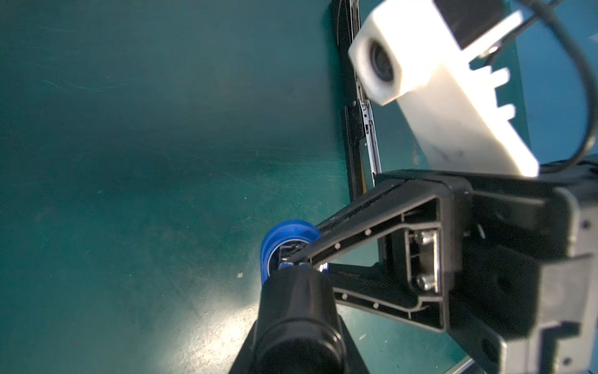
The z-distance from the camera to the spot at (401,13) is 7 cm.
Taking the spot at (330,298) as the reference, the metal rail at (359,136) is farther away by 18 cm.
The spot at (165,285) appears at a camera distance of 21 cm.
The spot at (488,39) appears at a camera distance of 7 cm.
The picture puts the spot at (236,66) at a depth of 23 cm.
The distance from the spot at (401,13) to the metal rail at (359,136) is 20 cm.
